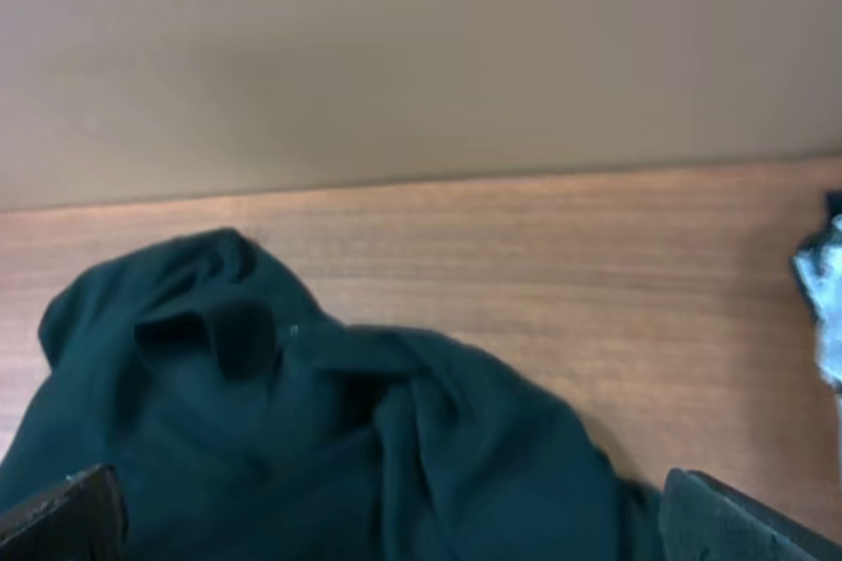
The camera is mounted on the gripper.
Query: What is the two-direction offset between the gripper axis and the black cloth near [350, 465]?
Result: 3.1 cm to the left / 14.4 cm down
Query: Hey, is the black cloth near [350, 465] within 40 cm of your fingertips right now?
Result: Yep
